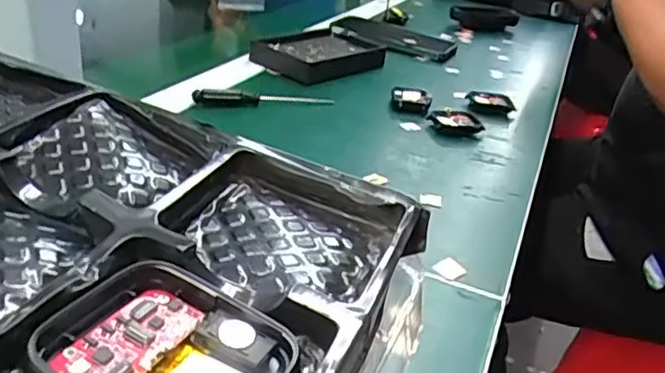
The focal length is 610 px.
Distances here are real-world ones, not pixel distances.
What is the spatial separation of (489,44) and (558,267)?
32.9 cm

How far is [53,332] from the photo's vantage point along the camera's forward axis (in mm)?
116

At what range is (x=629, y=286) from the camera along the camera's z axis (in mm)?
779

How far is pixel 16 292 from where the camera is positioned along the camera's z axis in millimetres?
128

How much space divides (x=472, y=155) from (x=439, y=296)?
21.2 cm

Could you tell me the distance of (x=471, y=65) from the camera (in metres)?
0.82

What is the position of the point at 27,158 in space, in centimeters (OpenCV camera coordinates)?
(-8.4, -0.8, 16.9)

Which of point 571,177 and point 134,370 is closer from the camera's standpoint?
point 134,370

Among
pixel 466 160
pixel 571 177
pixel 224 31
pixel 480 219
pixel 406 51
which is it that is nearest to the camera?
pixel 480 219

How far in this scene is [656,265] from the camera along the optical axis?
0.74 m

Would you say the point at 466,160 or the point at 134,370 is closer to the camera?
the point at 134,370

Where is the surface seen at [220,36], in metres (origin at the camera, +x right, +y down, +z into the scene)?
(-0.333, -0.450, 1.829)

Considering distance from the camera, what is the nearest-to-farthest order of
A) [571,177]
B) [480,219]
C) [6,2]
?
[6,2] < [480,219] < [571,177]

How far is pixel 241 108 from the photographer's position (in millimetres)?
542

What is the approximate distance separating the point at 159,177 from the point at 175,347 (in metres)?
0.06

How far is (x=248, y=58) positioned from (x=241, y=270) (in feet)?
1.79

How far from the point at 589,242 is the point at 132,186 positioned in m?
0.75

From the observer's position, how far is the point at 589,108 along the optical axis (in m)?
1.64

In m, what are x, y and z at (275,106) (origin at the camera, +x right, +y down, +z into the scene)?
(-0.052, -0.073, 0.555)

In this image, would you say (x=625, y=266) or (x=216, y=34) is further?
(x=216, y=34)

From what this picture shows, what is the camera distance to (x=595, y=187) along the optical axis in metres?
0.87

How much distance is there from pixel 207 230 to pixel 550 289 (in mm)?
726

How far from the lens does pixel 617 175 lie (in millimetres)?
831
